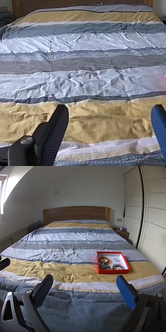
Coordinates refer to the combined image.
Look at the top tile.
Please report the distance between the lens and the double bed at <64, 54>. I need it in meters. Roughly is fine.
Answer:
approximately 0.88 meters
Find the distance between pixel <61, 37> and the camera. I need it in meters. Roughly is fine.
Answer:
approximately 1.16 meters
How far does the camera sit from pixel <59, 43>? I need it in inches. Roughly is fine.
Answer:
approximately 41 inches
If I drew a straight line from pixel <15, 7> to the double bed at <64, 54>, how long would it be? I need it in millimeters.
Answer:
approximately 1546 millimeters
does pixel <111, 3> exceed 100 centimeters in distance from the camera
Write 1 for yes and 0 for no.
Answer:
1
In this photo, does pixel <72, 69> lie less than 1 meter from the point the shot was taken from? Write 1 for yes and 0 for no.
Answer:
1
